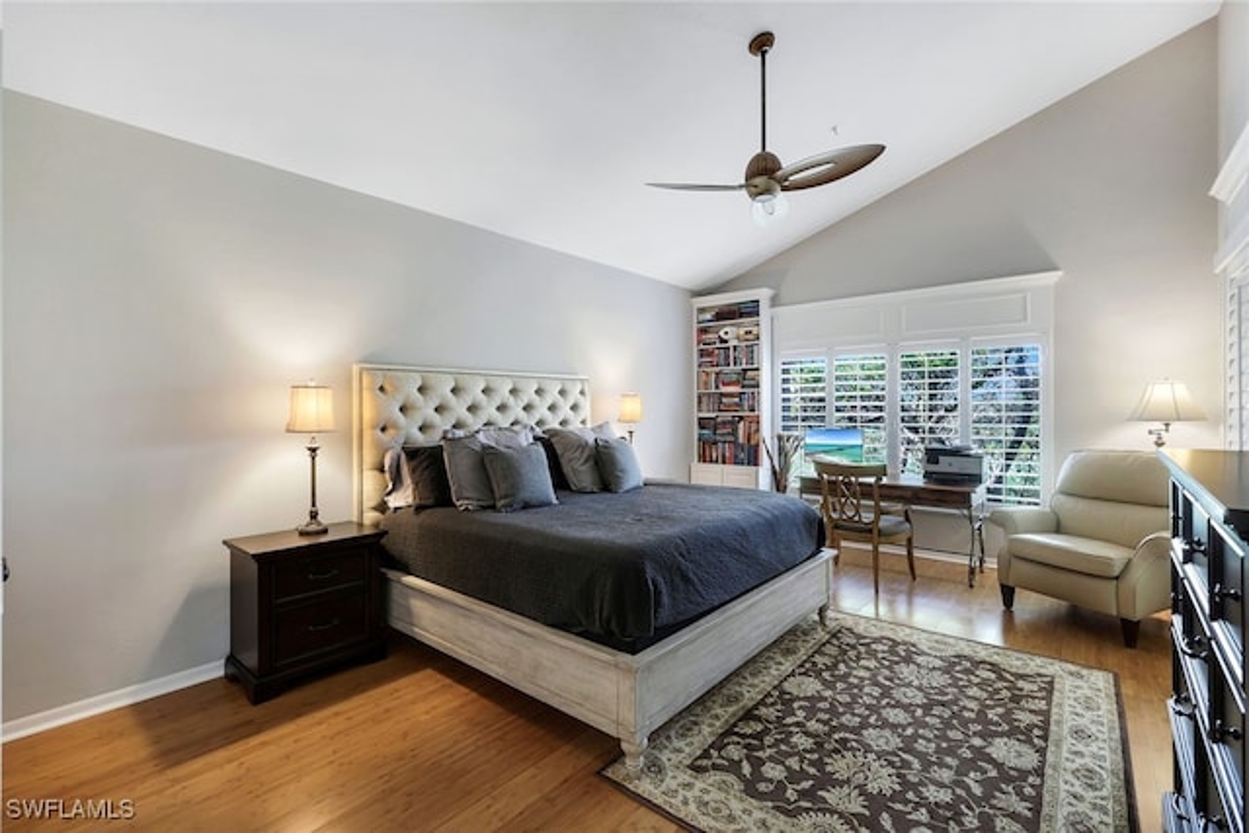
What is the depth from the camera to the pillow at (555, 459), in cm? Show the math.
Edges: (542, 435), (563, 490)
Physical span parallel to the image plane ≈ 40.6 cm
Span in pixels = √((563 − 542)² + (490 − 435)²) = 59 px
Focal length ≈ 560 px
Depth = focal length × physical span / span in pixels = 560 × 40.6 / 59 = 385.4 cm
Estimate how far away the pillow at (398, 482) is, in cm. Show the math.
Edges: (398, 446), (398, 509)
Physical span parallel to the image plane ≈ 37.1 cm
Span in pixels = 509 − 446 = 63 px
Depth = focal length × physical span / span in pixels = 560 × 37.1 / 63 = 329.8 cm
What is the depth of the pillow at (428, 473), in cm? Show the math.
Edges: (422, 446), (433, 507)
Physical span parallel to the image plane ≈ 35.2 cm
Span in pixels = √((433 − 422)² + (507 − 446)²) = 62 px
Depth = focal length × physical span / span in pixels = 560 × 35.2 / 62 = 317.9 cm
